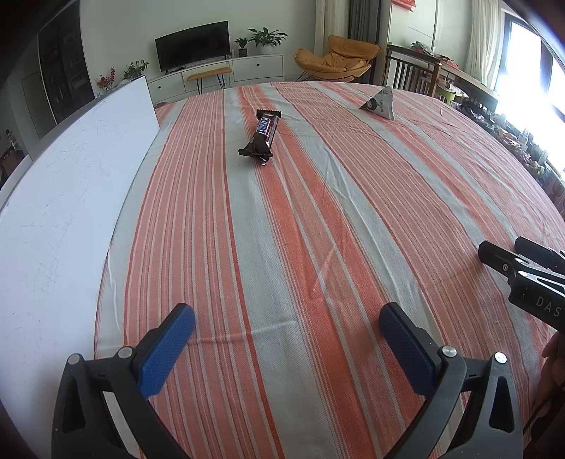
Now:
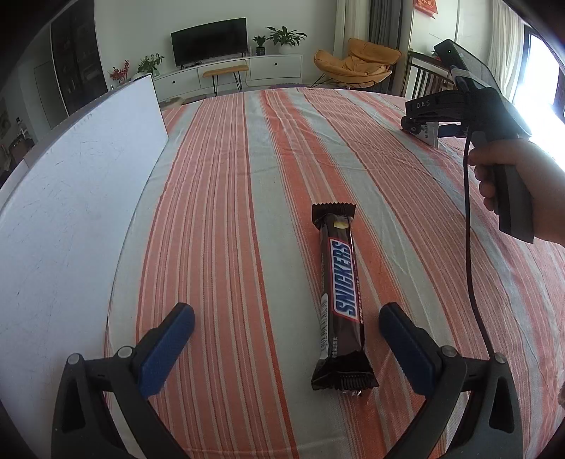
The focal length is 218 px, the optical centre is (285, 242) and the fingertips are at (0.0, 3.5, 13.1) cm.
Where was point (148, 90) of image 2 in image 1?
[142, 89]
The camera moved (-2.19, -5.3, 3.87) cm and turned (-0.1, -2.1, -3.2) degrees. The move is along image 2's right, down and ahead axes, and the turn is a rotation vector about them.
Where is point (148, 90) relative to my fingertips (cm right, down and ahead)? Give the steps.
Match in image 1: (142, 89)
Lens distortion: too large to triangulate
Estimated depth ≈ 16.3 cm
Right of the camera ≈ -15.5 cm
Down from the camera ≈ -17.2 cm
Offset = (right, down, depth) - fingertips = (-15.5, -17.2, 16.3) - (0.0, 3.5, 13.1) = (-15.5, -20.7, 3.2) cm
Would closing now pinch that exact spot? no
